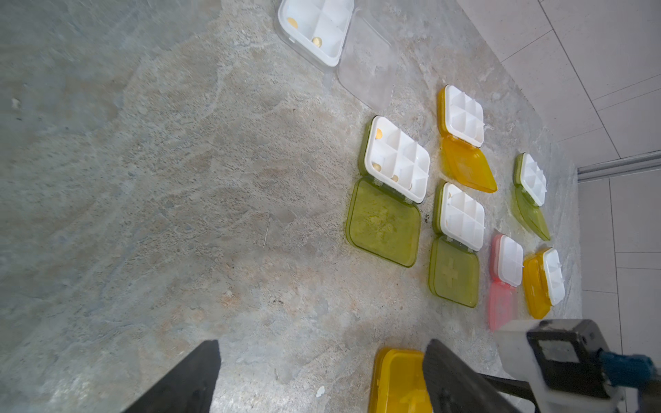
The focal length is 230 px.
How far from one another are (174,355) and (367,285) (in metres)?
0.160

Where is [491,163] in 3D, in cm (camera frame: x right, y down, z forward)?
(28.7, -8.4, 38.6)

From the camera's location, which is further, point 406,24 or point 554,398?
point 406,24

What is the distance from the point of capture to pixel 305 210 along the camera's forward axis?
0.658 ft

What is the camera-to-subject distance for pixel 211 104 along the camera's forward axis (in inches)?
6.78

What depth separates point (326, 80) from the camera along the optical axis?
230 mm

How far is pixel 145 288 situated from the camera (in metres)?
0.141

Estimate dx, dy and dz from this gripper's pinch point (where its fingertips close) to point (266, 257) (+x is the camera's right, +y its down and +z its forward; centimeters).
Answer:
(-4.2, -2.1, 8.4)

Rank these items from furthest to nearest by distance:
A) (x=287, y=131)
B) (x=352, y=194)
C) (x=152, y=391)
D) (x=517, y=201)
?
(x=517, y=201), (x=352, y=194), (x=287, y=131), (x=152, y=391)

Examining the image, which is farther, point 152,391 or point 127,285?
point 127,285

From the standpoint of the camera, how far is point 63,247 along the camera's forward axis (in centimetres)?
12.5

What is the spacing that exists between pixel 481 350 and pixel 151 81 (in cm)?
44.1

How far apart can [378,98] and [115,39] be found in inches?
9.11

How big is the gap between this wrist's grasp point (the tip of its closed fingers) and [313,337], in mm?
105

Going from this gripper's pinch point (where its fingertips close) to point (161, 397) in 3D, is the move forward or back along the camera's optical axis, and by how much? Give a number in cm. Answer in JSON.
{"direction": "back", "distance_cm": 3.2}

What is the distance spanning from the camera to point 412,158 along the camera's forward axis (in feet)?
0.837

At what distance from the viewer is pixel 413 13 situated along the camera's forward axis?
12.67 inches

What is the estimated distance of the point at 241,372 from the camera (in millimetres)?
161

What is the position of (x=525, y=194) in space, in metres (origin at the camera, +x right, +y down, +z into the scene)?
(0.375, -0.038, 0.422)

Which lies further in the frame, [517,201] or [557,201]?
[557,201]

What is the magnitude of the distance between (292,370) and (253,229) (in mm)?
106

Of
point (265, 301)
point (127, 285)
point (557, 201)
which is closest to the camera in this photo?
point (127, 285)

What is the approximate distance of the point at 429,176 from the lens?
0.985 feet

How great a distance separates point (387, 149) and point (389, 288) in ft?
0.444

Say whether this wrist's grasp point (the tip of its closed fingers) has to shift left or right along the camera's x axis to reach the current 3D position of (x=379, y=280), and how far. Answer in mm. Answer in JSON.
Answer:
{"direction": "right", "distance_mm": 59}

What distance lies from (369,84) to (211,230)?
22.1 centimetres

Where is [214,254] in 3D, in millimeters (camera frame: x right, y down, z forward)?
(-74, 25, 162)
